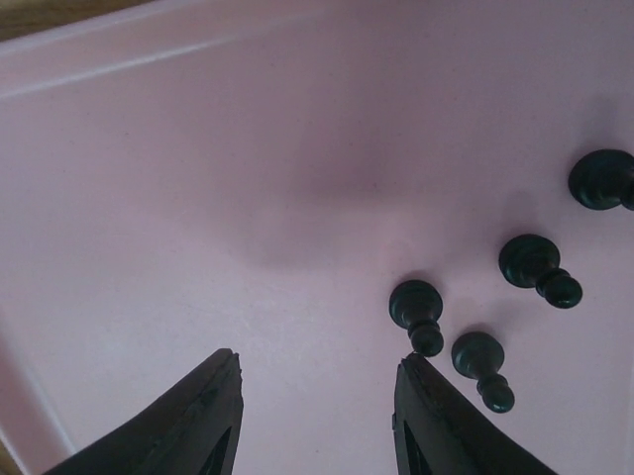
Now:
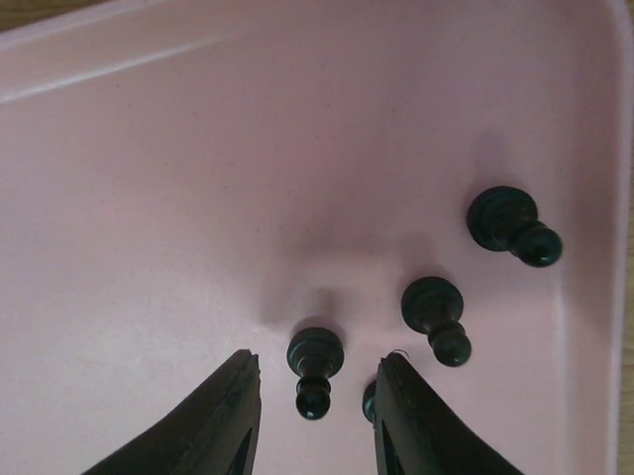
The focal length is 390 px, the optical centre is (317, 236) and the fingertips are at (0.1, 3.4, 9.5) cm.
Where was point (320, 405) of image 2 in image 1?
[435, 342]
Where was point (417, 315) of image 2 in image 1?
[518, 266]
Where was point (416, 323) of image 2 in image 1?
[514, 275]
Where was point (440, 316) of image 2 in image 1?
[542, 265]
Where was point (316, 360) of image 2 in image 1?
[420, 308]
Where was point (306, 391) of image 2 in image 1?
[421, 331]
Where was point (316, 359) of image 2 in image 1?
[420, 307]
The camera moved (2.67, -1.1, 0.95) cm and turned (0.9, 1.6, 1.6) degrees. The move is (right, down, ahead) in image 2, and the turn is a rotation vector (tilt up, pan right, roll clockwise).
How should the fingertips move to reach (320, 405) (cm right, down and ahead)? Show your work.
Match in image 1: (435, 342)
Lens distortion: small
Corrected for the turn = (435, 342) rotated by (-0.9, -1.6, -1.6) degrees = (427, 345)
Parallax in x = 427 - 320 = 107 px
Pixels from centre = 427 - 317 = 110 px
Depth = (focal length * move right - pixels from centre * move ahead) / parallax = (390 * 2.67 - 110 * 0.95) / 107 = (1041.3 - 104.5) / 107 = 936.8 / 107 = 8.8 cm
Right of the camera = (x - centre x) * depth / focal length = (320 - 317) * 8.8 / 390 = 0.1 cm
Down from the camera = (y - centre y) * depth / focal length = (405 - 236) * 8.8 / 390 = 3.8 cm
From the fingertips = (right, down, depth) - fingertips = (0.1, 3.8, 8.8) - (0.1, 3.4, 9.5) = (0.0, 0.4, -0.7) cm
Between the fingers? yes
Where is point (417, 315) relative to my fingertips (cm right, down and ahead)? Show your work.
Match in image 1: (518, 266)
Lens distortion: small
Corrected for the turn = (518, 266) rotated by (-0.9, -1.6, -1.6) degrees = (505, 266)
Parallax in x = 505 - 417 = 88 px
Pixels from centre = 505 - 317 = 188 px
Depth = (focal length * move right - pixels from centre * move ahead) / parallax = (390 * 2.67 - 188 * 0.95) / 88 = (1041.3 - 178.6) / 88 = 862.7 / 88 = 9.8 cm
Right of the camera = (x - centre x) * depth / focal length = (417 - 317) * 9.8 / 390 = 2.5 cm
Down from the camera = (y - centre y) * depth / focal length = (315 - 236) * 9.8 / 390 = 2.0 cm
From the fingertips = (right, down, depth) - fingertips = (2.5, 2.0, 9.8) - (0.1, 3.4, 9.5) = (2.4, -1.4, 0.3) cm
Between the fingers? maybe
